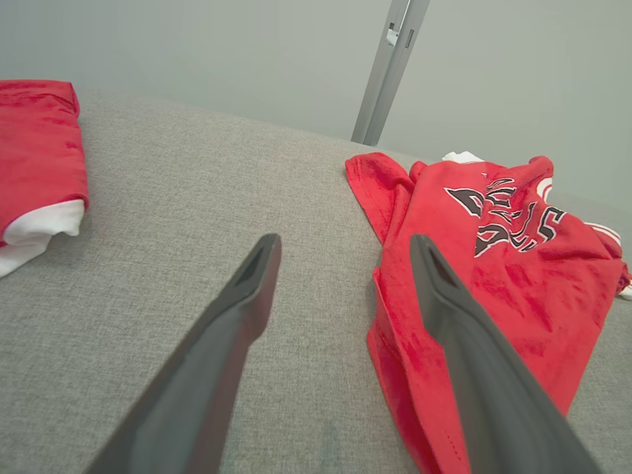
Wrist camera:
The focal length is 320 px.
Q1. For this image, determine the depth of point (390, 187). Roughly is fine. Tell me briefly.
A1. The range from the camera to point (390, 187) is 0.33 m.

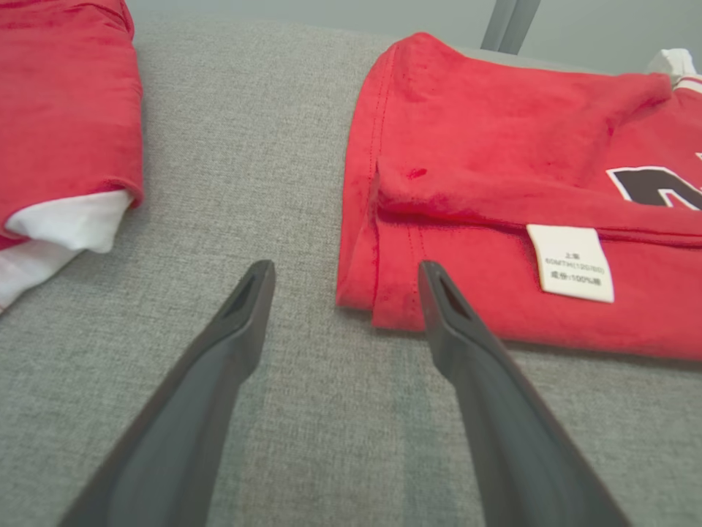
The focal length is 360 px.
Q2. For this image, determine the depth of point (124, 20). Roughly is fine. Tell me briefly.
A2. The range from the camera to point (124, 20) is 0.21 m.

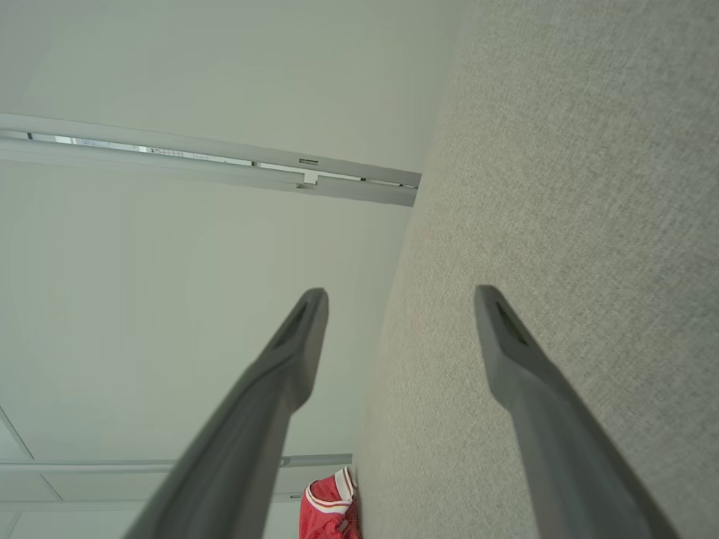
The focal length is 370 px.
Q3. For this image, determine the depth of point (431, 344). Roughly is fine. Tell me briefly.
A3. The range from the camera to point (431, 344) is 0.30 m.

